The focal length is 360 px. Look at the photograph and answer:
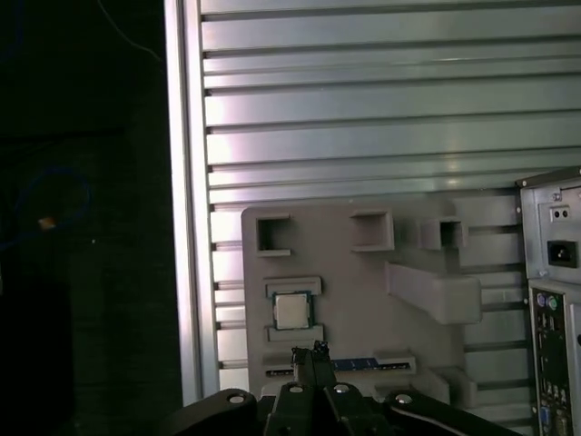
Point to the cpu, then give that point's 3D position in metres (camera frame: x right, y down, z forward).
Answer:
[290,312], at (0.000, 0.086, 0.344)

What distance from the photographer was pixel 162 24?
48.97 inches

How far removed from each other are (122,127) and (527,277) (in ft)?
4.101

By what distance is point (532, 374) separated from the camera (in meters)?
0.365

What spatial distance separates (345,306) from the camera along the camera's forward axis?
0.359 metres

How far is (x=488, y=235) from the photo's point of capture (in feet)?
1.217

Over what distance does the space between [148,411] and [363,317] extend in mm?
1138

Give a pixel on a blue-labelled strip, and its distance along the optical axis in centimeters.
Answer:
(354, 364), 34.5 centimeters

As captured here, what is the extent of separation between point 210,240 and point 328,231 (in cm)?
12.1

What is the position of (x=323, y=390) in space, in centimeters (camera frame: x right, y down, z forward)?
(1.1, 5.4, 11.5)

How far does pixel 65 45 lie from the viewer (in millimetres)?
1235

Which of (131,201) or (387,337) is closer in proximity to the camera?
(387,337)

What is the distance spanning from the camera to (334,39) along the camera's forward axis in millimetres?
376

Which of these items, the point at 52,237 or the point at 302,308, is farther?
the point at 52,237

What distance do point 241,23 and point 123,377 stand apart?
120.8cm

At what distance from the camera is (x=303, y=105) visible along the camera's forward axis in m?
0.373

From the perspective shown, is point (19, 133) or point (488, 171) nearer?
point (488, 171)

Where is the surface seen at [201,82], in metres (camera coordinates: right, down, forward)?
(-0.093, -0.146, 0.372)

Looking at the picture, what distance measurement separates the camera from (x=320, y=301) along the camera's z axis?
35.9cm
